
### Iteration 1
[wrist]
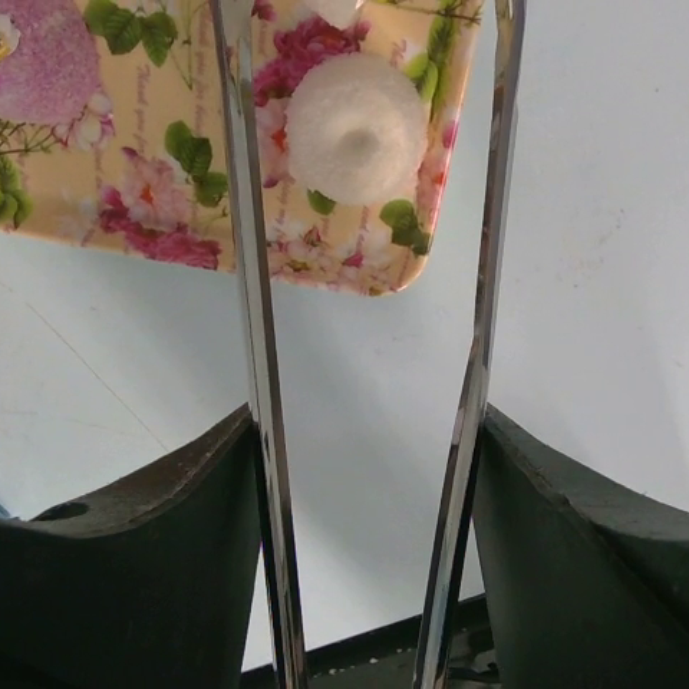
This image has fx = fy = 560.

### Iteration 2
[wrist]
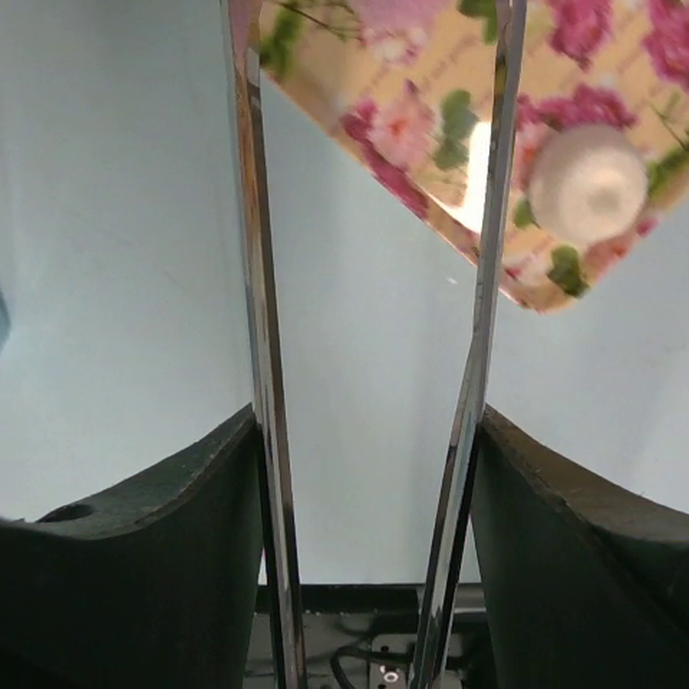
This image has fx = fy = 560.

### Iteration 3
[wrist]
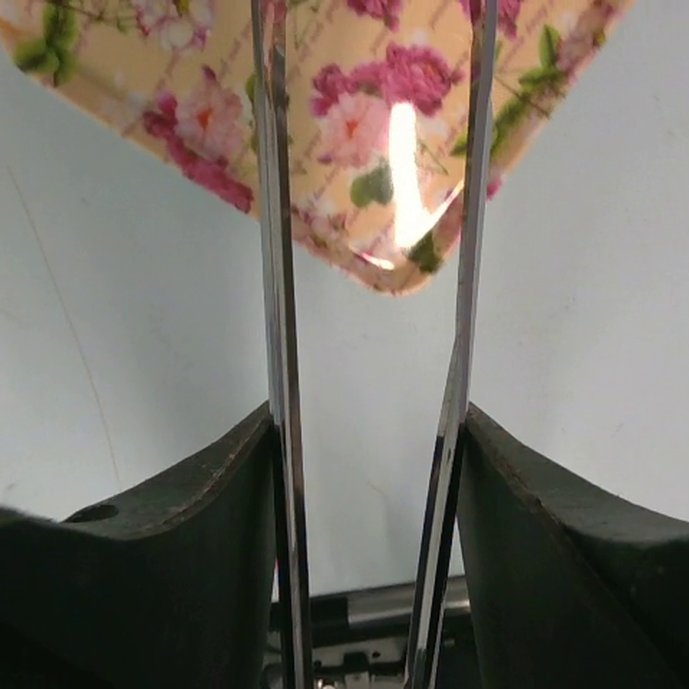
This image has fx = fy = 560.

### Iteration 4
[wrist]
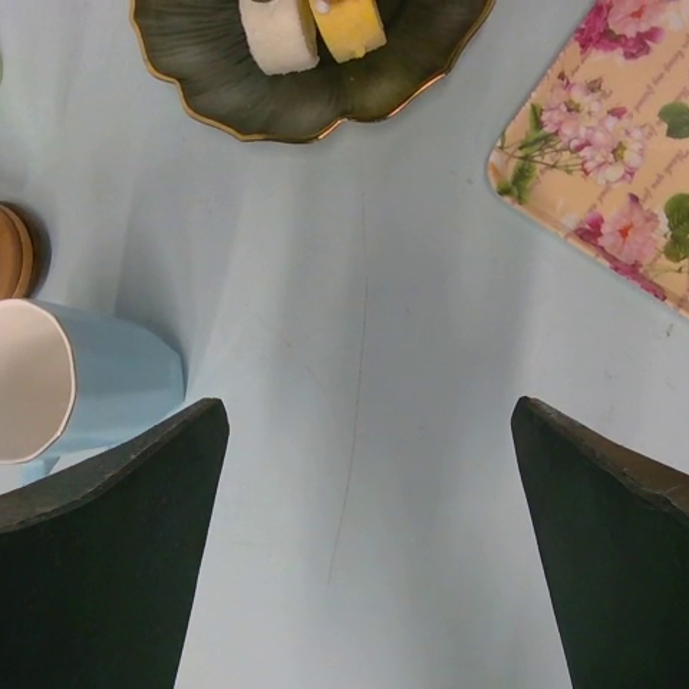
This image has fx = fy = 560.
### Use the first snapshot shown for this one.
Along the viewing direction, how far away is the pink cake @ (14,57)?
Roughly 19.7 centimetres.

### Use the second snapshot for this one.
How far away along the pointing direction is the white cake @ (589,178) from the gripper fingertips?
Roughly 14.0 centimetres.

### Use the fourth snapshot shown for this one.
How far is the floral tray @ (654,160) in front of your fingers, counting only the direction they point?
Roughly 18.8 centimetres.

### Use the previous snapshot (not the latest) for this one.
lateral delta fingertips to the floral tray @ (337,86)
Left: 1.4 centimetres.

